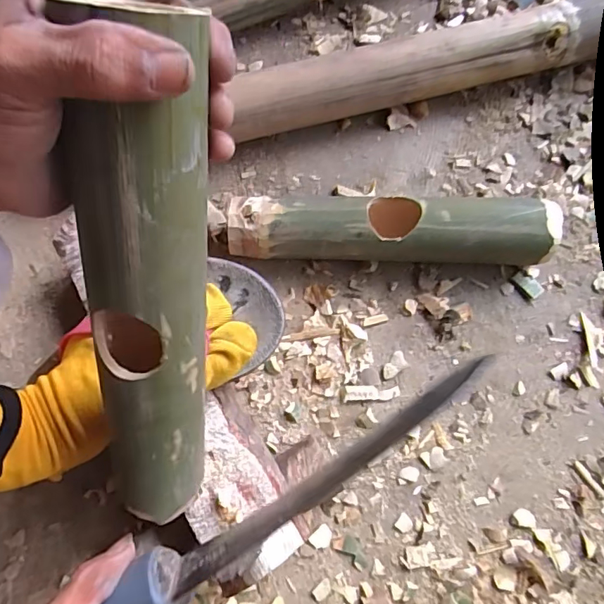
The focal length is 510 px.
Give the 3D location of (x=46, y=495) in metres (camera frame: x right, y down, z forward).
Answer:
(-0.210, 0.159, 0.418)

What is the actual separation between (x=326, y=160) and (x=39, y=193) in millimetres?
315

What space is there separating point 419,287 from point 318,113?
18.2cm

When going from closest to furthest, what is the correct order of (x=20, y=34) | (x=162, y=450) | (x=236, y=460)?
(x=20, y=34) → (x=162, y=450) → (x=236, y=460)

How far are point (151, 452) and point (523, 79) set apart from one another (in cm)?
46.5

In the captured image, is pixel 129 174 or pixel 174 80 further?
pixel 129 174

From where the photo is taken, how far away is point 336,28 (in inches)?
20.01

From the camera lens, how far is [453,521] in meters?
0.417

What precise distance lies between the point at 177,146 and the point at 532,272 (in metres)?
0.365

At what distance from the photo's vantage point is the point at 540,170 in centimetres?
47.4

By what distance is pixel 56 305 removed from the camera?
46.1 centimetres

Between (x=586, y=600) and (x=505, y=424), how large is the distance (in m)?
0.146

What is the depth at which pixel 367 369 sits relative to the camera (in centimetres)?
44.1

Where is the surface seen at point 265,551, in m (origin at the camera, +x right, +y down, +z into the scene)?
(-0.023, 0.157, 0.318)

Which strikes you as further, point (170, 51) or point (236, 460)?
point (236, 460)

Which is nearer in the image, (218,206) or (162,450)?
(162,450)

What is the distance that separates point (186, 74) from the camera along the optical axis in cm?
16.8

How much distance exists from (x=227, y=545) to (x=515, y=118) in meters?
0.443

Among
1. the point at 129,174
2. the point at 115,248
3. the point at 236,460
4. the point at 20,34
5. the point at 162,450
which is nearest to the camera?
the point at 20,34

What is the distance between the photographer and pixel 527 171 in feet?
1.558

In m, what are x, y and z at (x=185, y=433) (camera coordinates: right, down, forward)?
(-0.065, 0.073, 0.281)

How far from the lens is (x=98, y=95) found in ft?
0.548

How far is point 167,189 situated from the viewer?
20.0 centimetres
